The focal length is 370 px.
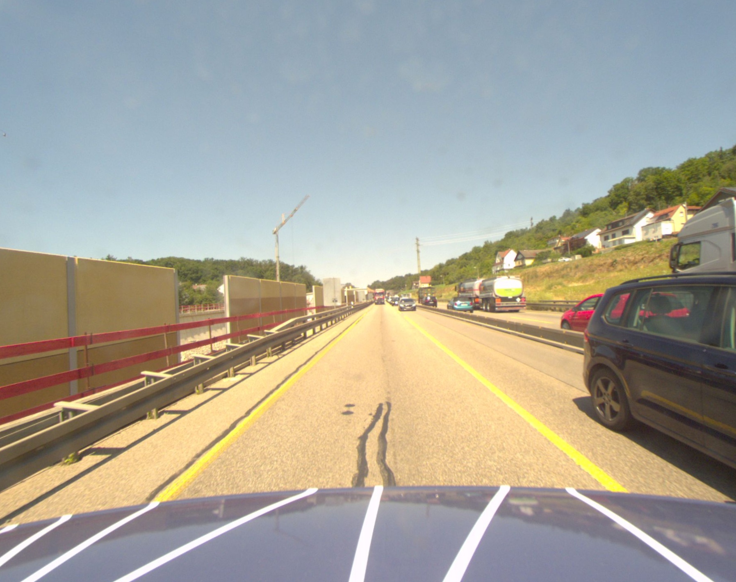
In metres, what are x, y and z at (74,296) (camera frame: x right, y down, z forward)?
(-7.74, 0.15, 10.13)

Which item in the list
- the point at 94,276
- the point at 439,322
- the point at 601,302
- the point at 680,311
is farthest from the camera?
the point at 439,322

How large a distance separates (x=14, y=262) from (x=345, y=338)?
33.0 ft

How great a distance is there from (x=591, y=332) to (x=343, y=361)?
6.43 meters

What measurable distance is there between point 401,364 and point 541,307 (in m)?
25.1

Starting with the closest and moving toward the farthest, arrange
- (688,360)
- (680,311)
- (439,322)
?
(688,360) < (680,311) < (439,322)

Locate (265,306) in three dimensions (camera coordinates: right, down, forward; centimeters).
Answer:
(-692, 109, 2556)

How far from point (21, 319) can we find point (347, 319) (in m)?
21.3

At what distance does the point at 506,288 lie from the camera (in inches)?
1123

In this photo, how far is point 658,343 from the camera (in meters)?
3.85

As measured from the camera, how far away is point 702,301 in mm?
3423

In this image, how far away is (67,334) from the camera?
9792 mm

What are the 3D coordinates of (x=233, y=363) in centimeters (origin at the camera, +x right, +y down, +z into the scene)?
(-251, 136, 702)

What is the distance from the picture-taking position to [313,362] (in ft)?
32.3

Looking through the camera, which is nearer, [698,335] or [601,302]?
[698,335]

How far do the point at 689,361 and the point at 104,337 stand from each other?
13003mm

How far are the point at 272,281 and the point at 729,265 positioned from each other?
79.8ft

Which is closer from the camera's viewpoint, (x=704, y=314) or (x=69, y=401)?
(x=704, y=314)

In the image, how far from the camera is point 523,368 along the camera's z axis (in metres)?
8.07

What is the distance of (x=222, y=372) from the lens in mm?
6644

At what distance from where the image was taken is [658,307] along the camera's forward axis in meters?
3.37

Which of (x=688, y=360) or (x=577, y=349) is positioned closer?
(x=688, y=360)

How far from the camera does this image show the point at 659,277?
4170cm
